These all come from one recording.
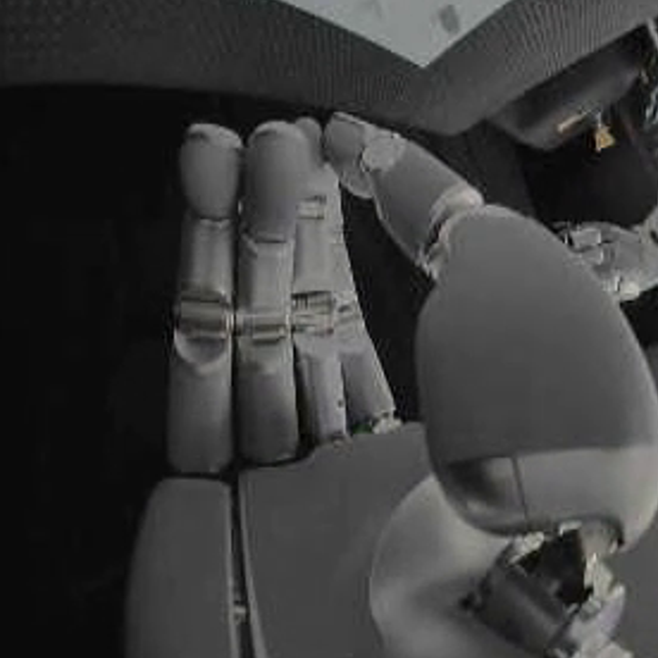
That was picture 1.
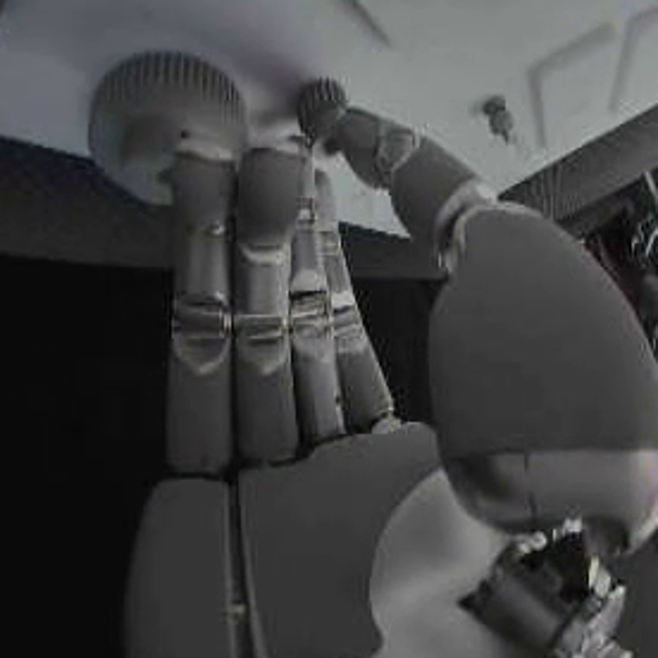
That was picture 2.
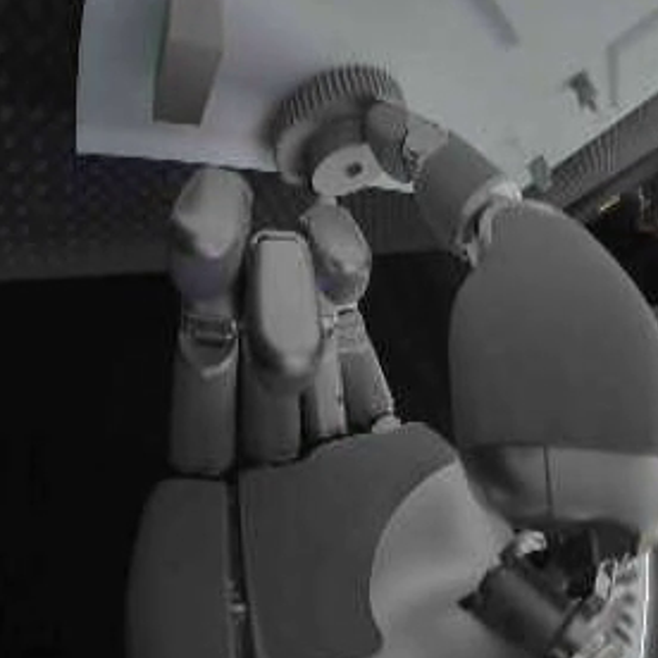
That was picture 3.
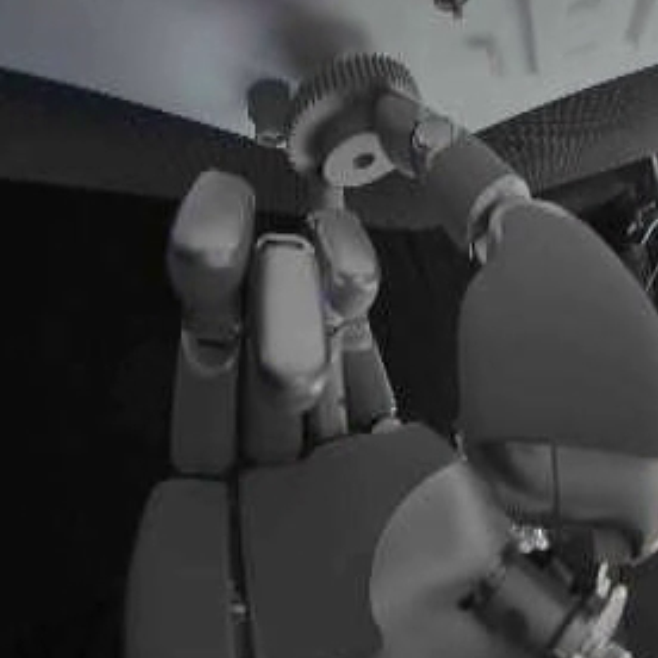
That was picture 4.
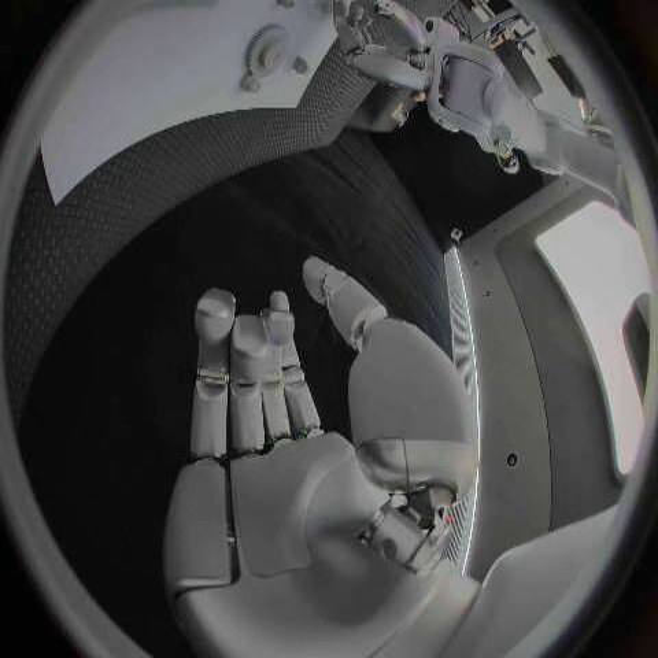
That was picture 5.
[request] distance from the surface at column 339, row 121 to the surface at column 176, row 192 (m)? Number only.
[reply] 0.558
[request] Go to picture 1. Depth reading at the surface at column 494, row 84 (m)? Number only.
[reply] 0.460
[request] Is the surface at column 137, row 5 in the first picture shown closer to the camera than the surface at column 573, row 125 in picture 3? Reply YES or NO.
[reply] YES
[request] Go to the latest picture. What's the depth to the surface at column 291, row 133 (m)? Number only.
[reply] 0.333
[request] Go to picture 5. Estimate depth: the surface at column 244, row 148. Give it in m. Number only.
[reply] 0.250
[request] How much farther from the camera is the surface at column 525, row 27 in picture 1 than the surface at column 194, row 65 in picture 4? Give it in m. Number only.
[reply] 0.187
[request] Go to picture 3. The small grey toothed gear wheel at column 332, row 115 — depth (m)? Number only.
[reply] 0.103
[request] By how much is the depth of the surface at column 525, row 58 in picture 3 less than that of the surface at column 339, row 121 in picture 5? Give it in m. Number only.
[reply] 0.363
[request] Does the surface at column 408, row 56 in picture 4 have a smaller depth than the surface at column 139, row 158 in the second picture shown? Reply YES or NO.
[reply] NO
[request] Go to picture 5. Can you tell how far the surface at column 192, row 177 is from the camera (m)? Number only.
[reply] 0.193
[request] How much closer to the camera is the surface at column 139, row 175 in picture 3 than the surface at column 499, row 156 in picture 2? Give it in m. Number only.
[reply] 0.081
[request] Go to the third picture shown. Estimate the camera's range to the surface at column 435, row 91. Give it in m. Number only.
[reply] 0.121
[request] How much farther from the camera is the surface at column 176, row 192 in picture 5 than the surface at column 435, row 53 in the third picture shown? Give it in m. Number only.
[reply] 0.083
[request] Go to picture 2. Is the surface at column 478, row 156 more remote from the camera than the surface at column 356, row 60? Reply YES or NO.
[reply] YES
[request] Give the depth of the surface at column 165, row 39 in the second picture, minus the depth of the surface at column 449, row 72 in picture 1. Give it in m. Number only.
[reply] -0.306
